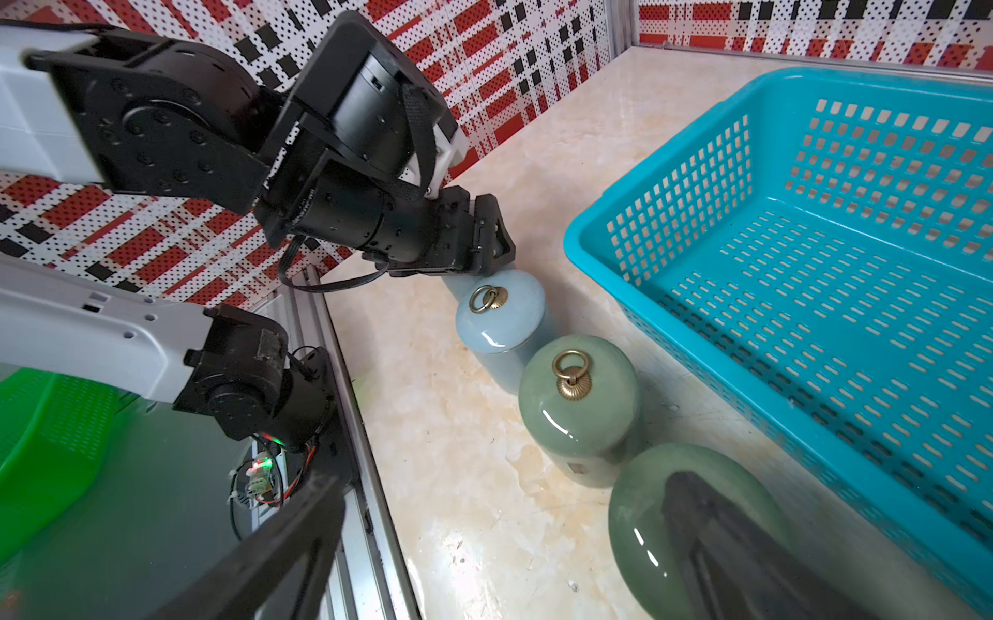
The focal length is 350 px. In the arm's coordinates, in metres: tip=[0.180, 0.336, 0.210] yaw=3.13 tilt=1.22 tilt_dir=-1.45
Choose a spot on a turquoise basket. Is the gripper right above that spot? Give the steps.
Turquoise basket: pixel (806, 257)
Spot straight below the gripper: (598, 587)
Error right in the image ≈ 0.230 m
Error up in the image ≈ 0.221 m
Image right, in the arm's axes = (cos(yaw), sin(yaw)) = (cos(3.13), sin(3.13)) = (-1.000, 0.012)
Image up, in the arm's axes = (-sin(yaw), cos(yaw)) = (-0.012, -1.000)
Move = error right × image right + error up × image up = 0.230 × (-1.000, 0.012) + 0.221 × (-0.012, -1.000) = (-0.233, -0.218) m
Target = tip + move = (0.180, 0.336) + (-0.233, -0.218) = (-0.053, 0.118) m
Length of the move = √((-0.233)² + (-0.218)²) = 0.319 m
Lined up (within 0.02 m)? 0.319 ≥ 0.02, so no
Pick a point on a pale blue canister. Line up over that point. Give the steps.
Pale blue canister: pixel (499, 322)
Spot straight below the gripper: (598, 587)
Error right in the image ≈ -0.038 m
Error up in the image ≈ 0.155 m
Image right, in the arm's axes = (cos(yaw), sin(yaw)) = (cos(3.13), sin(3.13)) = (-1.000, 0.012)
Image up, in the arm's axes = (-sin(yaw), cos(yaw)) = (-0.012, -1.000)
Move = error right × image right + error up × image up = -0.038 × (-1.000, 0.012) + 0.155 × (-0.012, -1.000) = (0.036, -0.155) m
Target = tip + move = (0.180, 0.336) + (0.036, -0.155) = (0.216, 0.181) m
Length of the move = √(0.036² + (-0.155)²) = 0.159 m
Lined up before the move (within 0.02 m)? 0.159 ≥ 0.02, so no
